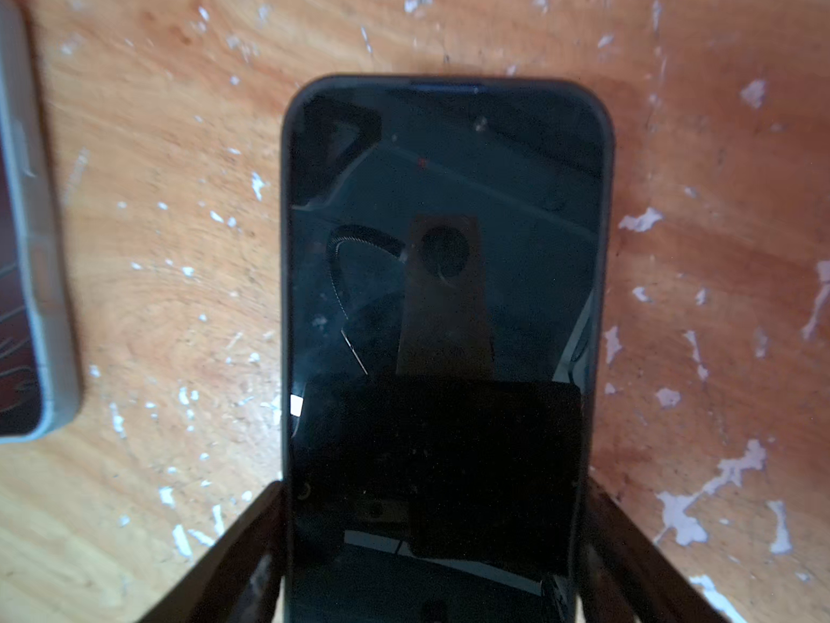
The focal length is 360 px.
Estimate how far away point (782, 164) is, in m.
0.10
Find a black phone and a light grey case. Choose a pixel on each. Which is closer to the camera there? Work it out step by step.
Black phone: pixel (423, 395), depth ≈ 8.5 cm
Light grey case: pixel (4, 29), depth ≈ 12.4 cm
Depths: 8.5 < 12.4
Closer: black phone
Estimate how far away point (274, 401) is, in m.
0.12
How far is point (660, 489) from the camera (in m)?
0.11
